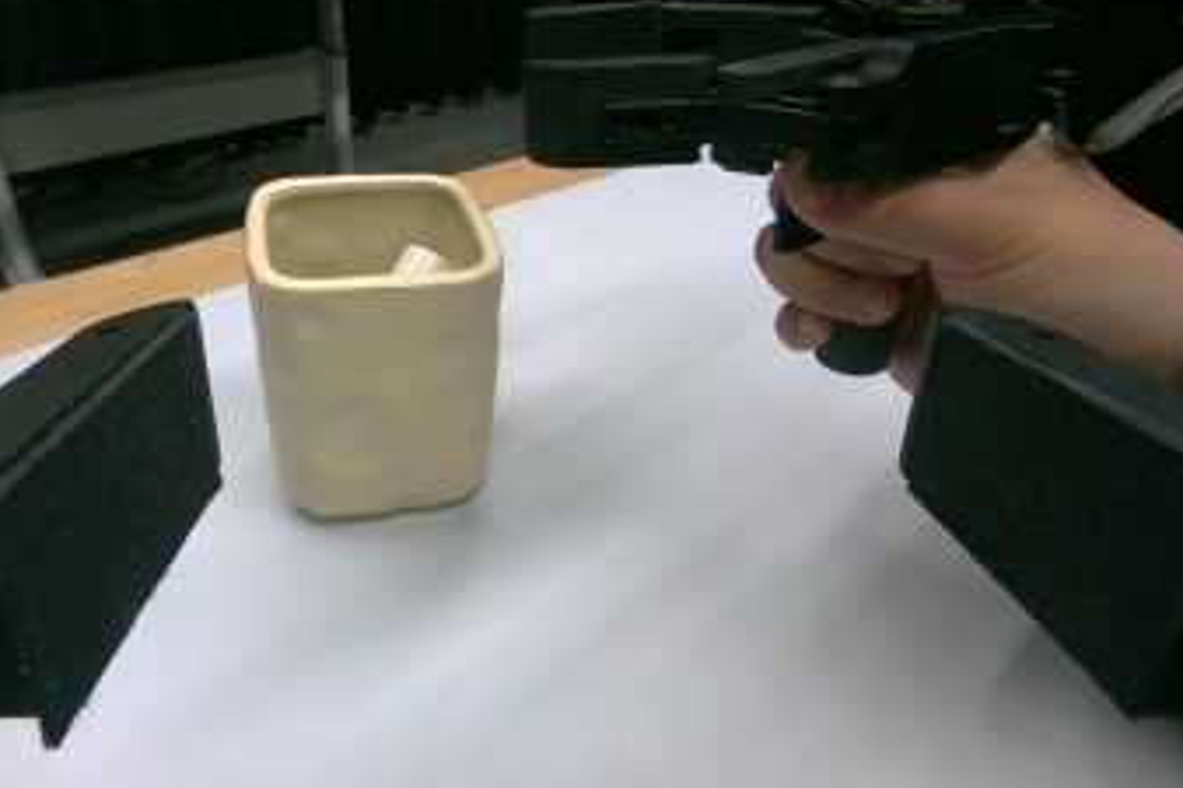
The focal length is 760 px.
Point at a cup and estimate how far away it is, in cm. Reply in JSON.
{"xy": [372, 348], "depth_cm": 24.6}
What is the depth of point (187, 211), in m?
1.983
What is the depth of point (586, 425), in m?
0.352
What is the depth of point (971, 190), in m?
0.194
